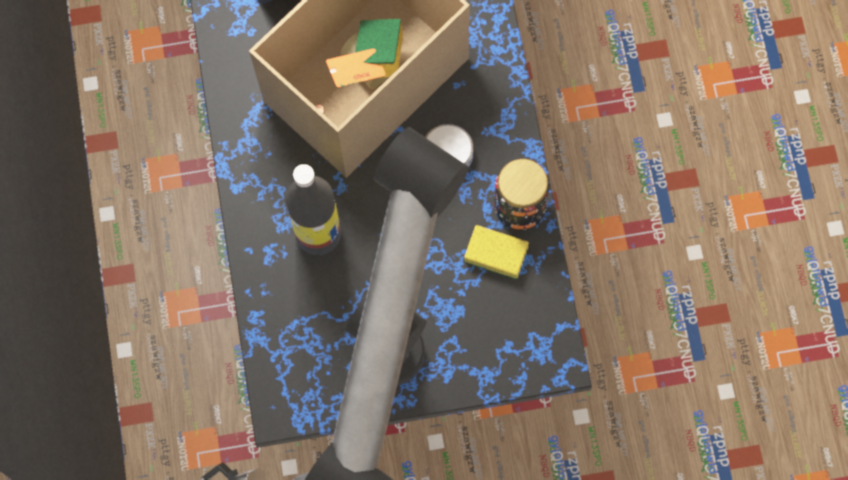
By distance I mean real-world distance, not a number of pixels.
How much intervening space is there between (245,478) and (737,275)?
1781 mm

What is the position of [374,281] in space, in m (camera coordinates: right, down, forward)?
(-0.065, 0.054, 2.365)

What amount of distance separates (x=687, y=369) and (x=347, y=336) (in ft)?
3.776

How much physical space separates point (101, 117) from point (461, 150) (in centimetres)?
132.3

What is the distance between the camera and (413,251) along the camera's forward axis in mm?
2352

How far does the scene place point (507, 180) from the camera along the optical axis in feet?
9.569

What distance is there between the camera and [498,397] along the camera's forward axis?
115.80 inches

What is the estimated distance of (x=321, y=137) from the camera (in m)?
2.968

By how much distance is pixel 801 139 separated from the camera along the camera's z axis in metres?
4.038

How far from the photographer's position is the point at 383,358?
2354 millimetres

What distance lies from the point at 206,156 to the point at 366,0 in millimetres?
1030

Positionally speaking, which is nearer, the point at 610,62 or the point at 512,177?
the point at 512,177

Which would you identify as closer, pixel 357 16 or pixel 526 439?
pixel 357 16

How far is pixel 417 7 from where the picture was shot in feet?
10.176

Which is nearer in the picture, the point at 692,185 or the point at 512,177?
the point at 512,177

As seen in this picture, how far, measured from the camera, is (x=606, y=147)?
4041mm

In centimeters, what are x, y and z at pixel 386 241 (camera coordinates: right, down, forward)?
(-4.9, 0.2, 235.9)
